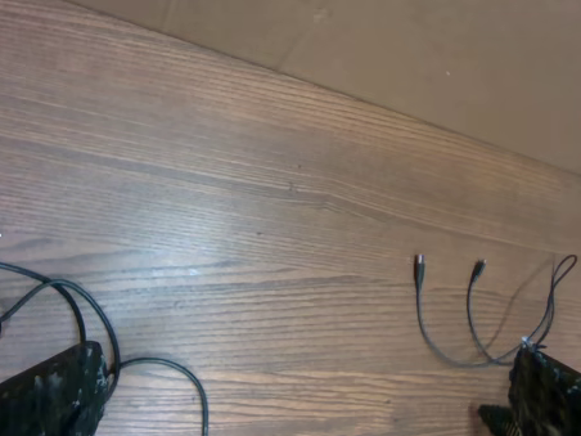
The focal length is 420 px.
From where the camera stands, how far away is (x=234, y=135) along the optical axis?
1.683 feet

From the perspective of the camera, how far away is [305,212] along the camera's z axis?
53.3cm

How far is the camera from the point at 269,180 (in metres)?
0.521

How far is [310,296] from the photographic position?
0.514m

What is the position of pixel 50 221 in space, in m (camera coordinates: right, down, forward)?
(-0.230, 0.004, 0.415)

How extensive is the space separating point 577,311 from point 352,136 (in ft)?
1.782

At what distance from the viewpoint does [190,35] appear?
1.644ft

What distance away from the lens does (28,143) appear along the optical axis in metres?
0.420

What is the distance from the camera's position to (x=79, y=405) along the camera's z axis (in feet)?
0.285

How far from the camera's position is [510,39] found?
458mm

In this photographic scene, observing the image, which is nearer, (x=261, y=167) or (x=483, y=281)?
(x=261, y=167)

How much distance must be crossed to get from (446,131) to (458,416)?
0.432 metres

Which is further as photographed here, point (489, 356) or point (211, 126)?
point (489, 356)

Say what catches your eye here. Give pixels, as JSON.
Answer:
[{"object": "thin cable", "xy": [471, 319]}]

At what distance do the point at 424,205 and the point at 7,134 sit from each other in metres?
0.521

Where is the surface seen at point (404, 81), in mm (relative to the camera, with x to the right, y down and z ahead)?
(153, -183, 554)

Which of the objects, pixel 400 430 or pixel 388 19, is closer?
pixel 388 19

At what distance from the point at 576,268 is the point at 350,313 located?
513 mm
